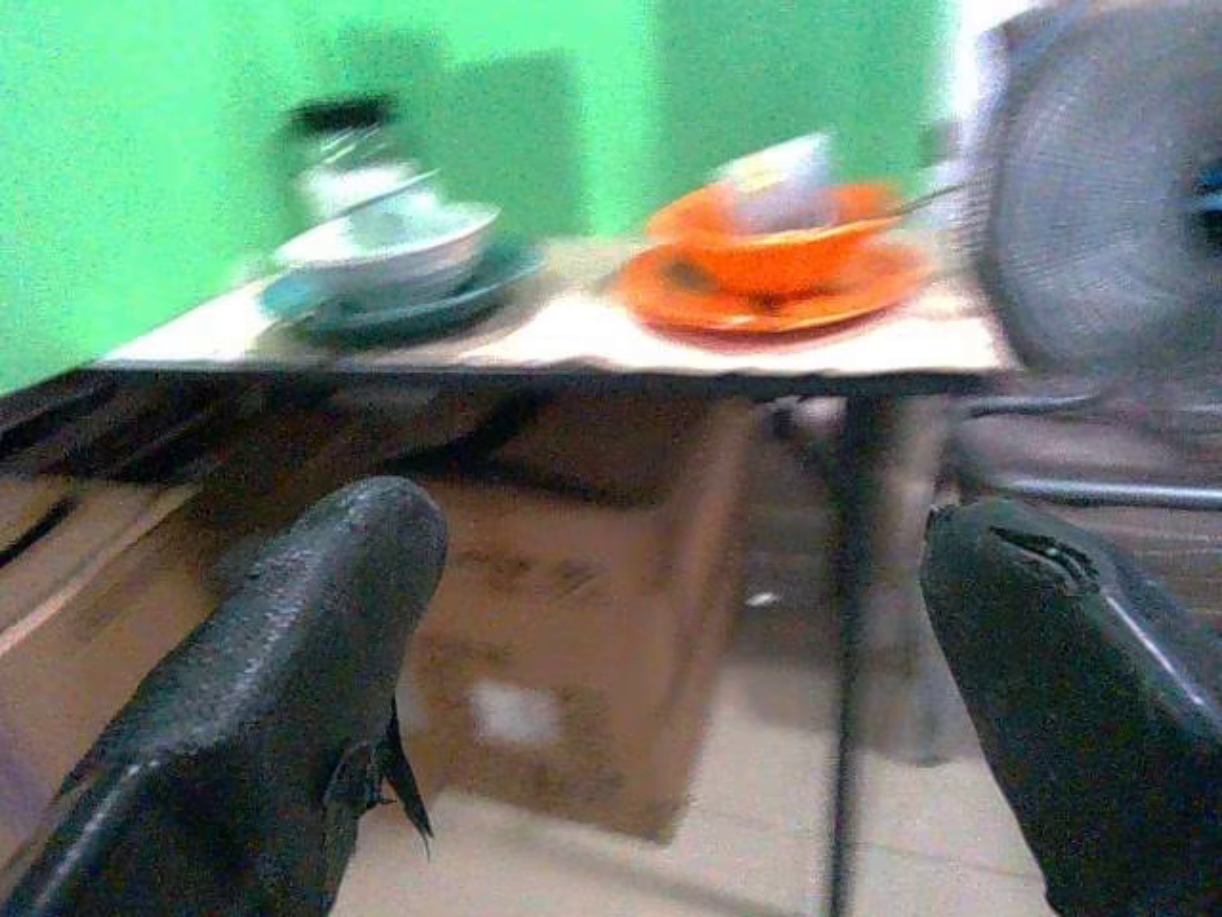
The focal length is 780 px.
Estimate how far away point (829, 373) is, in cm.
45.3
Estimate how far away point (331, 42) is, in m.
0.780
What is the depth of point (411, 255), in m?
0.530
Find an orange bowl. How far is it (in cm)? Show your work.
Location: (795, 262)
Edges: (667, 241), (867, 239)
Apparent span = sqrt((867 - 667)**2 + (241 - 239)**2) = 200 px
Actual span ~ 13.5 cm
Depth = focal length * actual span / apparent span = 780 * 13.5 / 200 = 52.6 cm
